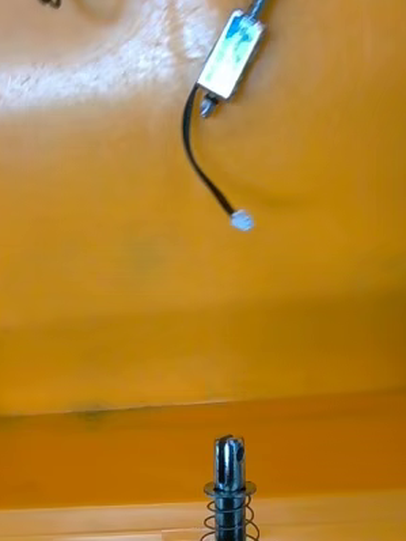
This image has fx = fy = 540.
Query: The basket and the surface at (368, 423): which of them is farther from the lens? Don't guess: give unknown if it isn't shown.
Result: unknown
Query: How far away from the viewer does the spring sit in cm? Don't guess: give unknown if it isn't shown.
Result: approximately 9.6 cm
